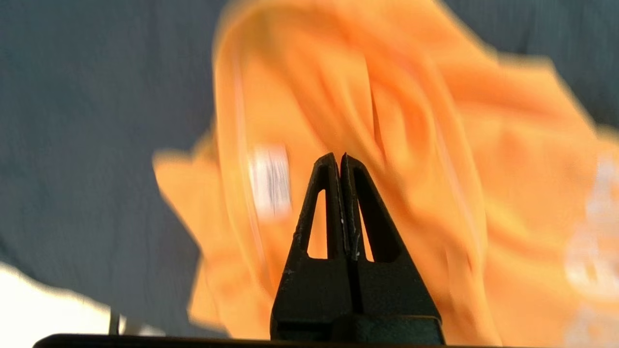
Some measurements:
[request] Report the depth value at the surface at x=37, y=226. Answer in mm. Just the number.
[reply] 208
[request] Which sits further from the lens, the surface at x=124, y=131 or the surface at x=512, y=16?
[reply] surface at x=124, y=131
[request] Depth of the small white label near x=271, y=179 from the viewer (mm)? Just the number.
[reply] 167
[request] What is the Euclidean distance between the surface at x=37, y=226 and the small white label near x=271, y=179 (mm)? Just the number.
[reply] 170
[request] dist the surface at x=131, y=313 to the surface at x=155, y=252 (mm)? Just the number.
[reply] 56
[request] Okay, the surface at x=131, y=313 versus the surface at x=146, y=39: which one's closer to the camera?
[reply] surface at x=146, y=39
